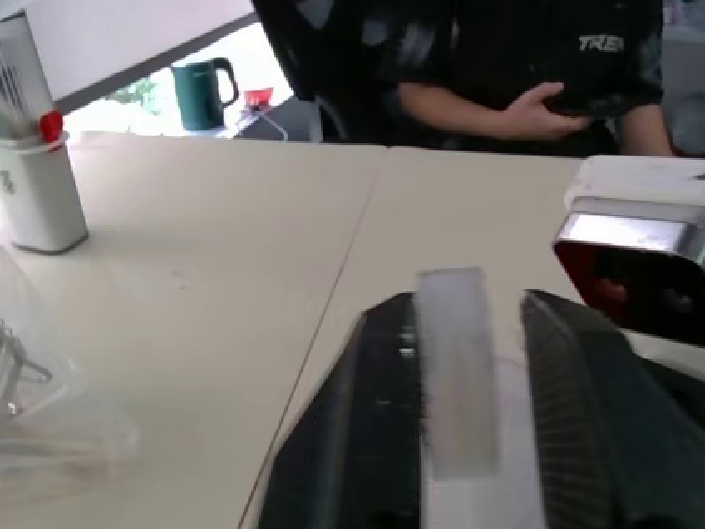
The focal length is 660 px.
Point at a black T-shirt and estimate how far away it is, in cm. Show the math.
Pixel: (497, 22)
Opposite edges: (403, 3), (658, 56)
Size in pixels = √((658 − 403)² + (56 − 3)²) = 260 px
True size ≈ 40.4 cm
Depth = focal length × true size ÷ size in pixels = 660 × 40.4 ÷ 260 = 102.6 cm
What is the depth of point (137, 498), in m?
0.346
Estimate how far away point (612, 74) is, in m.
1.005
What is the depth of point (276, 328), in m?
0.471
